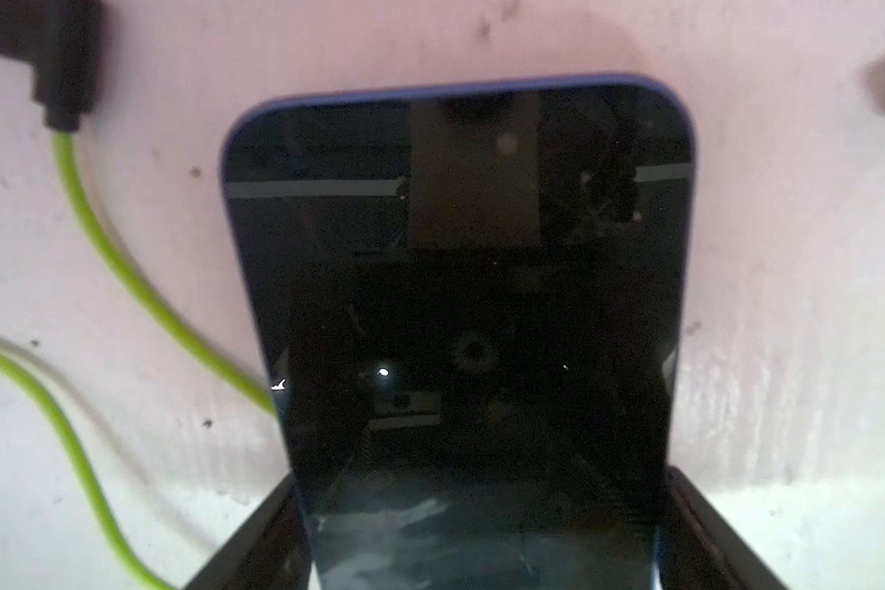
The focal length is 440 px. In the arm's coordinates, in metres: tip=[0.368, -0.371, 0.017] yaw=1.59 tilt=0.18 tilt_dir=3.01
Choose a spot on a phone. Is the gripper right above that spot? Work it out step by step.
Phone: at (459, 228)
Where the gripper would land: (477, 496)
Gap right in the picture ≈ -0.003 m
Gap up in the picture ≈ 0.058 m
Picture right, in the arm's axes = (cos(yaw), sin(yaw)) = (cos(1.59), sin(1.59)) = (-0.019, 1.000)
Picture up, in the arm's axes = (-sin(yaw), cos(yaw)) = (-1.000, -0.019)
Move = gap right × picture right + gap up × picture up = -0.003 × (-0.019, 1.000) + 0.058 × (-1.000, -0.019) = (-0.058, -0.004) m
New position = tip + move = (0.368, -0.371) + (-0.058, -0.004) = (0.310, -0.375) m
Length of the move = √((-0.058)² + (-0.004)²) = 0.058 m
Lined up (within 0.02 m)? 0.058 ≥ 0.02, so no
